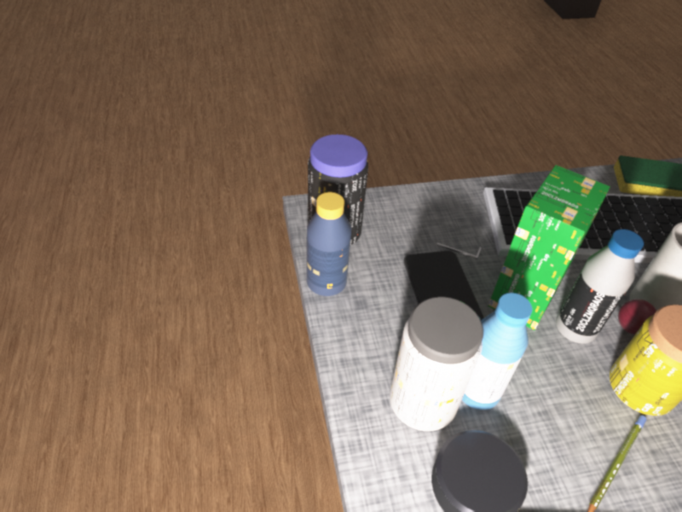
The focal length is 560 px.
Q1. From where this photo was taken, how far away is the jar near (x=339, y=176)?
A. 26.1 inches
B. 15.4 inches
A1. A.

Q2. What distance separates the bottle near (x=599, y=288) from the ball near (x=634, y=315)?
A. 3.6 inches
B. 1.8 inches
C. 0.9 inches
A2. A.

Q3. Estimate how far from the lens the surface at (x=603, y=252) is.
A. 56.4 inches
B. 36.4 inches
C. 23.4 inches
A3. C.

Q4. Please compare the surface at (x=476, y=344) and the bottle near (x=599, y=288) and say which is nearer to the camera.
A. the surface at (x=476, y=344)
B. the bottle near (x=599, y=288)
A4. A.

